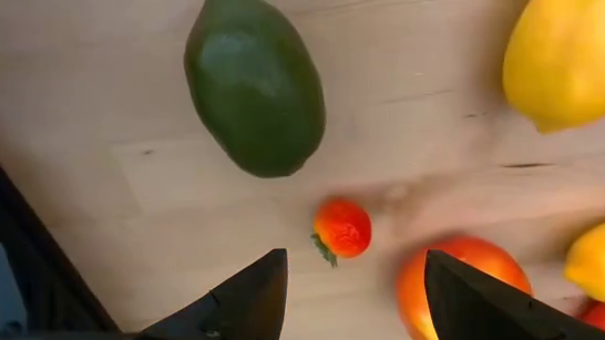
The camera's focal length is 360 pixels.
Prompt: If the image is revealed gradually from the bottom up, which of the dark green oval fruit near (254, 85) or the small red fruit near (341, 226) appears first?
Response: the small red fruit

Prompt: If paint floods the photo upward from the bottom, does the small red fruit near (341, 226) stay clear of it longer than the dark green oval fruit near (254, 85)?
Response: no

